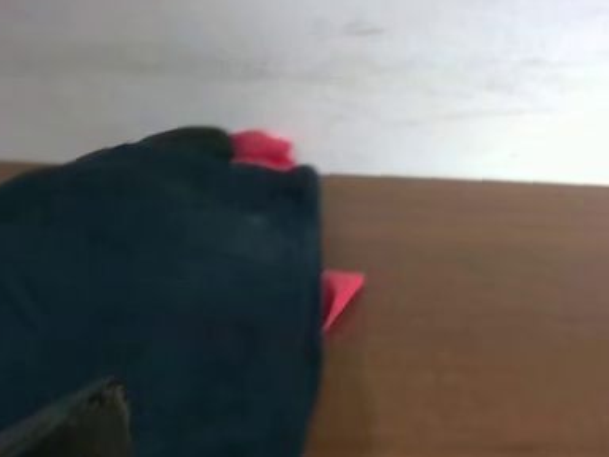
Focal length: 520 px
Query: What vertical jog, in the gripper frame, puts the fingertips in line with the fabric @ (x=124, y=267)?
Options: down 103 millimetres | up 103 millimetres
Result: down 103 millimetres
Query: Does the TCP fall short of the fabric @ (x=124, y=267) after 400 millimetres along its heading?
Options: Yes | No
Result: No
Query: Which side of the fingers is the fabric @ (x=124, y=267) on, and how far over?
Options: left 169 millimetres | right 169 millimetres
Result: left 169 millimetres
